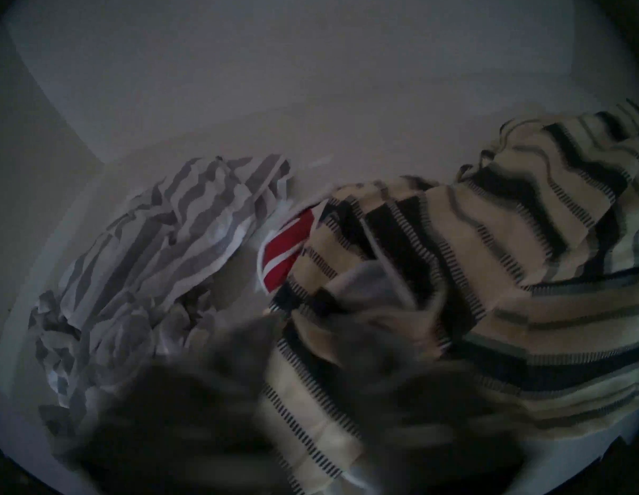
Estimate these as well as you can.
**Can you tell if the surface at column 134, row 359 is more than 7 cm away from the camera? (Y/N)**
Y

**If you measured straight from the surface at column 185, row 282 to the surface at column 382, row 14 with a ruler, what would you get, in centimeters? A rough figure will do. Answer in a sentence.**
The estimated distance from the surface at column 382, row 14 to the surface at column 185, row 282 is 40 cm.

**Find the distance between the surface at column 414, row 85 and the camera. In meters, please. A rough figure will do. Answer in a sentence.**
The surface at column 414, row 85 sits 0.36 m from the camera.

